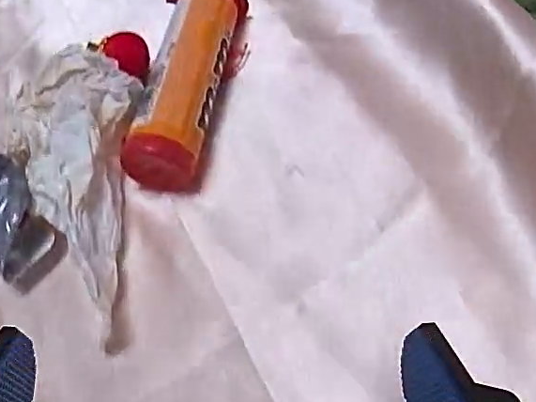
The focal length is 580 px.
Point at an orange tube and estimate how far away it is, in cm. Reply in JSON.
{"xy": [159, 152], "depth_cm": 20.5}
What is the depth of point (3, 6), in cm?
34.9
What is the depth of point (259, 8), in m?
0.27
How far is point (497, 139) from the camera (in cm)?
18.3
